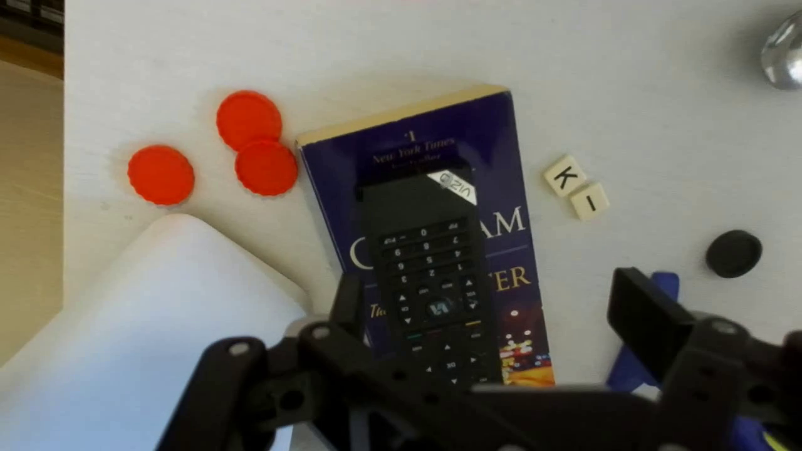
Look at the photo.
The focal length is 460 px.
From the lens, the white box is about 191mm away.
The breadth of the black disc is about 32mm.
